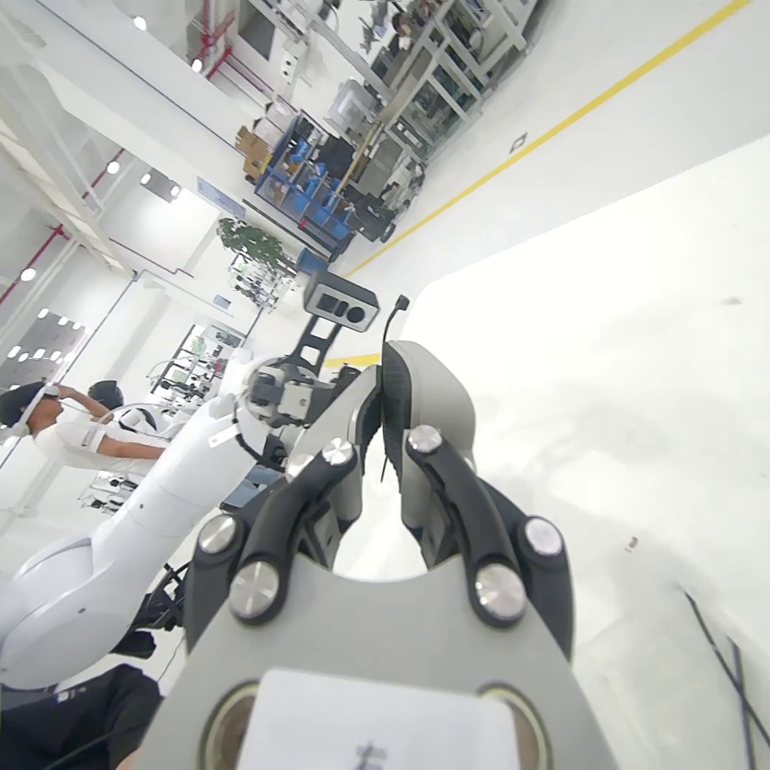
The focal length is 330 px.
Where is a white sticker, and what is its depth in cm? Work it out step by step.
Position in the image: (308, 720)
Edges: (251, 719), (512, 719)
Span in pixels = 512 - 251 = 261 px
Physical span ≈ 3.6 cm
Distance = focal length · physical span / span in pixels = 330 · 3.6 / 261 = 4.6 cm
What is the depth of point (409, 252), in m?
2.83
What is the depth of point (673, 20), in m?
1.46
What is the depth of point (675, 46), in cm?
137.8
